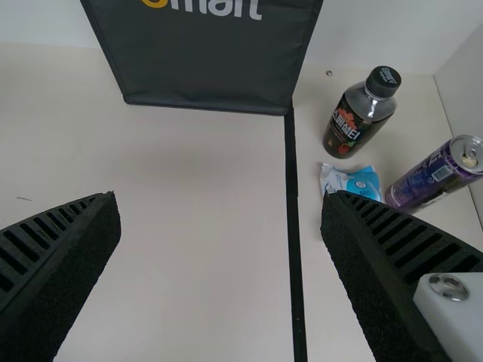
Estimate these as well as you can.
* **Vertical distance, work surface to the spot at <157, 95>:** 26 mm.
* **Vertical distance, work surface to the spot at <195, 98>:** 21 mm.
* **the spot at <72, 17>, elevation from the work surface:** 60 mm.
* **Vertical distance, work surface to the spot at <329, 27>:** 83 mm.
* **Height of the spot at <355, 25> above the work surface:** 92 mm.
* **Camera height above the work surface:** 431 mm.
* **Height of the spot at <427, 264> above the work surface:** 361 mm.
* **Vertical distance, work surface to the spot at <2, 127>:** 0 mm.
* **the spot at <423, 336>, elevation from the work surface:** 371 mm.
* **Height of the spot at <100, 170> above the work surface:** 0 mm.
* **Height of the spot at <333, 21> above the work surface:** 94 mm.
